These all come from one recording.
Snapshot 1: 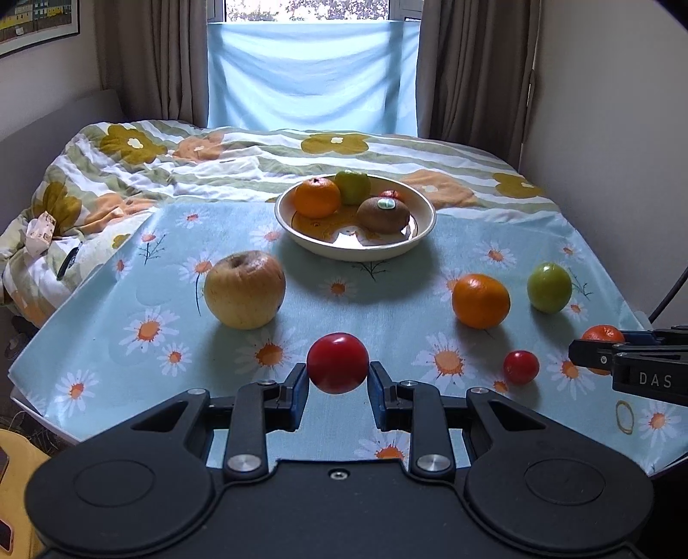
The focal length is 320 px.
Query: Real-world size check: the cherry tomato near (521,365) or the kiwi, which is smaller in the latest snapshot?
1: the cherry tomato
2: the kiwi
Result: 1: the cherry tomato
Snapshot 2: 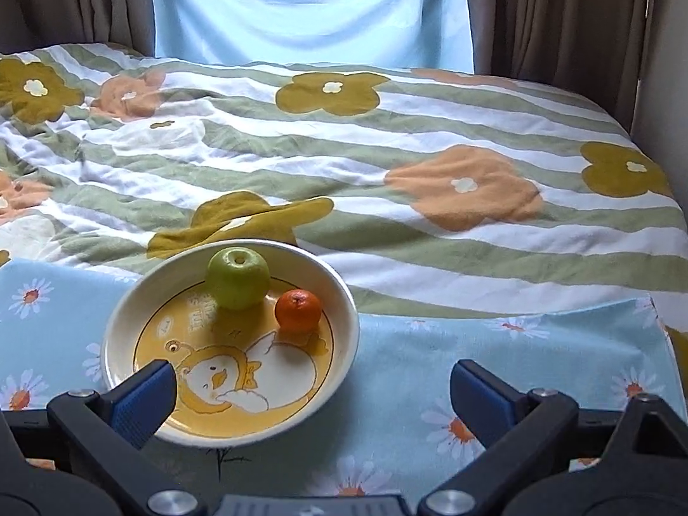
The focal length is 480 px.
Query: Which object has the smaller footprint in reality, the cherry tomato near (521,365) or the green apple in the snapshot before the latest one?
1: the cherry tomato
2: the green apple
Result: 1: the cherry tomato
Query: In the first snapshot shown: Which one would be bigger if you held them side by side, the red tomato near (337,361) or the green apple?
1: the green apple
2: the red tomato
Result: 1: the green apple
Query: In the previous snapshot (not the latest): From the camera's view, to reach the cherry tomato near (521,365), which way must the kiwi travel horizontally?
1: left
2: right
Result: 2: right
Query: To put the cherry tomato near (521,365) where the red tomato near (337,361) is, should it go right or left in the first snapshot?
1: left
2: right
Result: 1: left
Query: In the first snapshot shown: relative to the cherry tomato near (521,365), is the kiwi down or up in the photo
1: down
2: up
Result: 2: up
